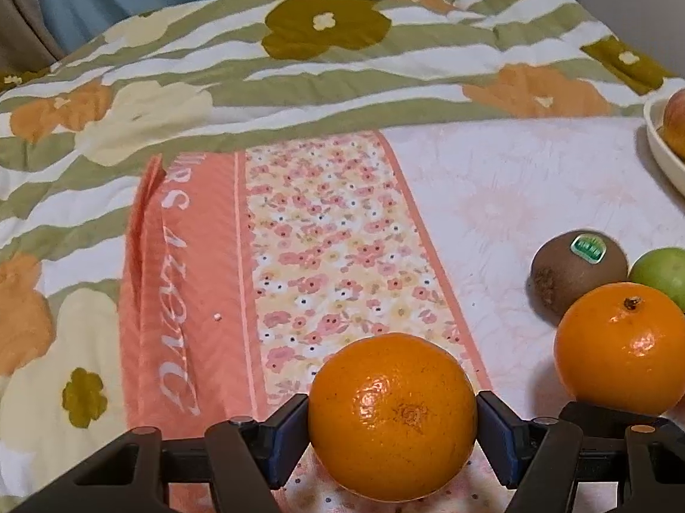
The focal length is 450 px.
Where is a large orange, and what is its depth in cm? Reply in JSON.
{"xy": [394, 416], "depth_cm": 12.7}
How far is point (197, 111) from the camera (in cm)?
63.4
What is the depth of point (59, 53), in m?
0.901
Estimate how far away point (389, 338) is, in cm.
14.7
